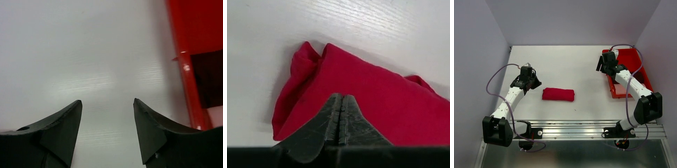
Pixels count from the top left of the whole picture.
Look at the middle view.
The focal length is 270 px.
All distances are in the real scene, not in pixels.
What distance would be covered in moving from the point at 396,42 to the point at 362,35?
0.145 ft

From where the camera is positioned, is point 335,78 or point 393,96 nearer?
point 335,78

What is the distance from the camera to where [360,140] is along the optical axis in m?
0.08

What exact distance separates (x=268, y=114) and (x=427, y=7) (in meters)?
0.21

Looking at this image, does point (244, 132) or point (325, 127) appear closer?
point (325, 127)

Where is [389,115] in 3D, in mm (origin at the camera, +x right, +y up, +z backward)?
(53, -32, -274)

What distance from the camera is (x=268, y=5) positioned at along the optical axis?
23.3 cm

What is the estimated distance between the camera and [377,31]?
0.927 ft

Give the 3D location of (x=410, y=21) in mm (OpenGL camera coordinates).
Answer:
(82, 71, -294)

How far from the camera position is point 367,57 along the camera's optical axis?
28.8cm

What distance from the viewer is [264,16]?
235mm

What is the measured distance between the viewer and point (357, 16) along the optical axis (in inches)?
10.54

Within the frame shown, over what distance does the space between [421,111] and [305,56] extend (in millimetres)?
140

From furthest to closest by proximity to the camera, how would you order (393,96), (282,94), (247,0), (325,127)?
(393,96) > (282,94) > (247,0) > (325,127)

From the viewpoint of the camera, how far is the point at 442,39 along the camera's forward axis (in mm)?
320

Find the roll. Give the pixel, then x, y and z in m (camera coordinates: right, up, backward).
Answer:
(392,100), at (0.055, -0.017, -0.269)

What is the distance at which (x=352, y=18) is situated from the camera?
267 millimetres

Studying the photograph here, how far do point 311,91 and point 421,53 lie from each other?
0.15 meters
